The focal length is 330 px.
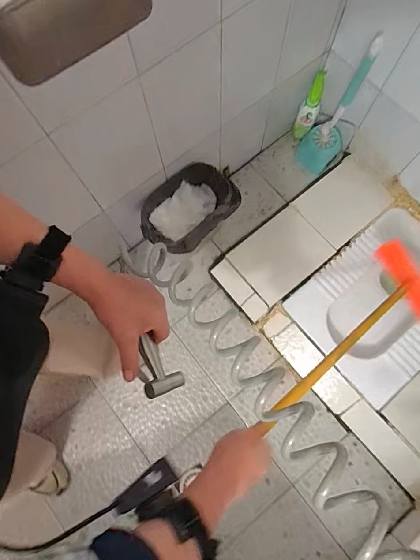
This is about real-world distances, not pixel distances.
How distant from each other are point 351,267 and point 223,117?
0.632m

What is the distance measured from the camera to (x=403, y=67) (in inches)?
35.67

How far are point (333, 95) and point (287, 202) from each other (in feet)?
1.196

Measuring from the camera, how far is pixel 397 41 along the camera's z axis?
2.869ft

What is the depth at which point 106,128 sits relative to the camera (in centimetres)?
68.5

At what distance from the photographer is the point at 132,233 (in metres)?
0.990

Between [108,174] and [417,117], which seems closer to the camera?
[108,174]

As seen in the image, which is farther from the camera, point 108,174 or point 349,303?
point 349,303

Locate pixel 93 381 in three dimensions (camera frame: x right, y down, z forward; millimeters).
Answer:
(-379, 329, 1081)

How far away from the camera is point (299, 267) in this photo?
3.721 feet

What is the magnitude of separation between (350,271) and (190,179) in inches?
24.06

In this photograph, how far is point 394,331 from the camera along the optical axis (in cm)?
111.6

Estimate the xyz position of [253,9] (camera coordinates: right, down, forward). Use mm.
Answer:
(90, -558, 686)

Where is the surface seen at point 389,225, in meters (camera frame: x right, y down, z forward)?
(0.631, -0.193, 1.169)

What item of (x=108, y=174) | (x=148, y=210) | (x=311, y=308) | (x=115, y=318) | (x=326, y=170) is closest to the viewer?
(x=115, y=318)

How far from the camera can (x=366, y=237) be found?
1.159m

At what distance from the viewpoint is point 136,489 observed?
36.4cm

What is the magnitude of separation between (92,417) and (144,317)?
84.4cm

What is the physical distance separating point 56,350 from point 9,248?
2.181 ft

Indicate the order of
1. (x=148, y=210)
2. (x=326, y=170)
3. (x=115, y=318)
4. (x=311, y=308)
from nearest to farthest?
1. (x=115, y=318)
2. (x=148, y=210)
3. (x=311, y=308)
4. (x=326, y=170)

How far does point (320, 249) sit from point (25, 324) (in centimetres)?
93.0

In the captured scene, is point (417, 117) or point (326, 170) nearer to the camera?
point (417, 117)

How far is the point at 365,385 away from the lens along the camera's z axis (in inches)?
41.67
